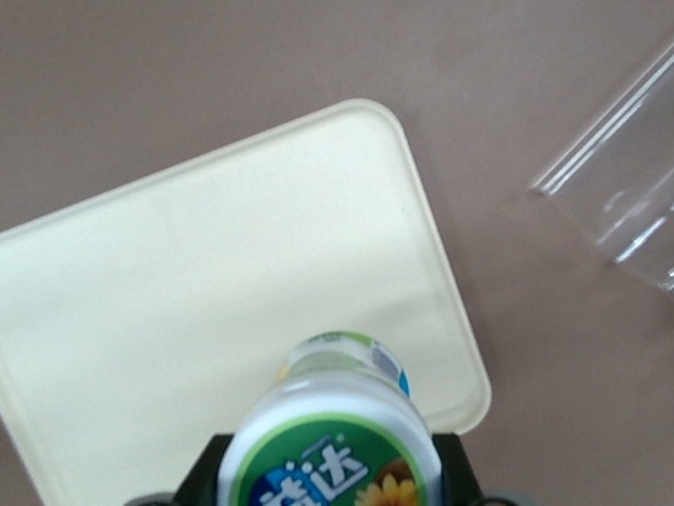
> Can you tell me whether the green gum at (326, 495) or the spot at pixel (73, 104) is closer to the camera?
The green gum at (326, 495)
> Please compute the straight-line distance between the spot at pixel (164, 282) and the green gum at (326, 495).
Around 342mm
> Calculate the distance from the spot at pixel (168, 210) to the spot at pixel (73, 104).
Around 106mm
> How far is the spot at pixel (168, 210) from where the picture was taken?
Around 433mm
> What's the front-to-back distance from the spot at pixel (386, 459) to the spot at pixel (255, 54), relative to the camera?
Around 287mm
> distance the spot at pixel (255, 54) and the spot at pixel (67, 48)
Around 141mm
> Where along the depth axis is the spot at pixel (67, 48), counting from the camera?
Around 427mm
